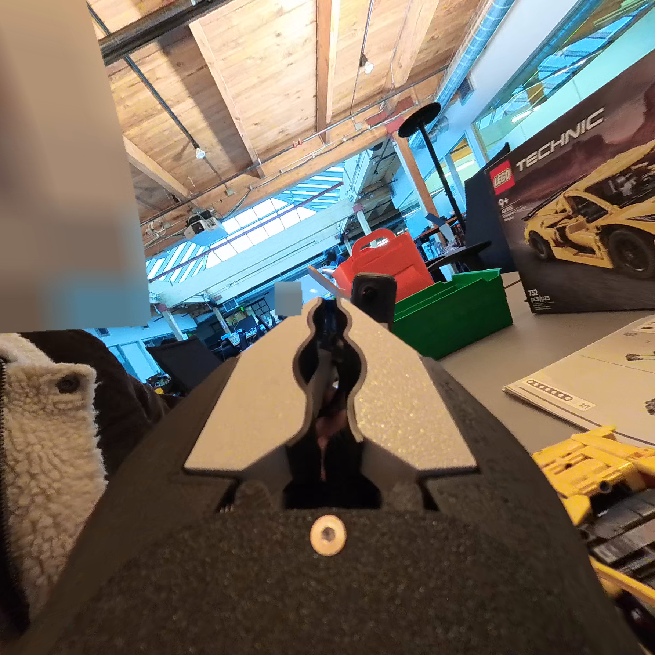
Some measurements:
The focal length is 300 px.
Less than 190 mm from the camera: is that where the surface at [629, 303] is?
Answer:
no
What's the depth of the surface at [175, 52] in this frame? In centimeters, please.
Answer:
Approximately 277.6 cm.
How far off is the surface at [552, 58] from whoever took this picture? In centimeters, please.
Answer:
Close to 387.6 cm.
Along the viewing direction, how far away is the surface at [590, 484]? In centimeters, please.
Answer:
That's 15.5 cm.
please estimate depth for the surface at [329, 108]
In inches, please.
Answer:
160.5 in.
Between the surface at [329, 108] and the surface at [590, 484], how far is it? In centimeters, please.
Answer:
I get 498.1 cm.
